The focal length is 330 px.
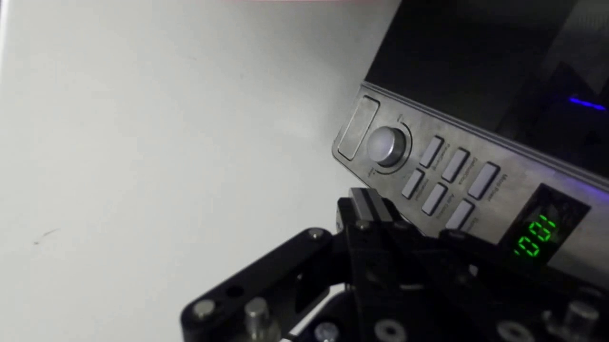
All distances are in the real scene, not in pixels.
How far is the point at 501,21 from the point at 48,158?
337 millimetres

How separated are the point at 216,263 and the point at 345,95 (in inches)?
9.08

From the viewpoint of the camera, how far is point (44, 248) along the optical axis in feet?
0.909

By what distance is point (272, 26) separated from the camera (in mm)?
271

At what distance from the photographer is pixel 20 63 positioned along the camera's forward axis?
0.215 metres

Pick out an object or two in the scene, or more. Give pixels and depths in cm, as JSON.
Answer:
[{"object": "lit green display", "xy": [535, 232], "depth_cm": 17.4}, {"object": "round knob", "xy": [385, 147], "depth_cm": 25.9}]

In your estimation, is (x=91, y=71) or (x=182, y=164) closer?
(x=91, y=71)

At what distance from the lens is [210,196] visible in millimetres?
321

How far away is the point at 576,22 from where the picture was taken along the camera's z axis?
181 millimetres

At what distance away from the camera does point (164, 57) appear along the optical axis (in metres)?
0.248

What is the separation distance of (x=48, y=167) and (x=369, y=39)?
29.6 centimetres

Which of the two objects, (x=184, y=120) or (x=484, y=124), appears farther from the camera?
(x=184, y=120)

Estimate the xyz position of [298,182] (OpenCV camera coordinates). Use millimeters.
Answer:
(-1, 13, 359)

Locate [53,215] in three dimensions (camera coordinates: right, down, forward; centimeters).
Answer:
(-20.3, 3.7, 26.8)

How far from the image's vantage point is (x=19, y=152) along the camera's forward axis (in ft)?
0.780

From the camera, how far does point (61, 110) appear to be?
236 millimetres

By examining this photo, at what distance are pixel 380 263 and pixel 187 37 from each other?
0.749 ft

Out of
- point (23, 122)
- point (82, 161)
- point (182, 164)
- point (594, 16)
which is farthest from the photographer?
point (182, 164)
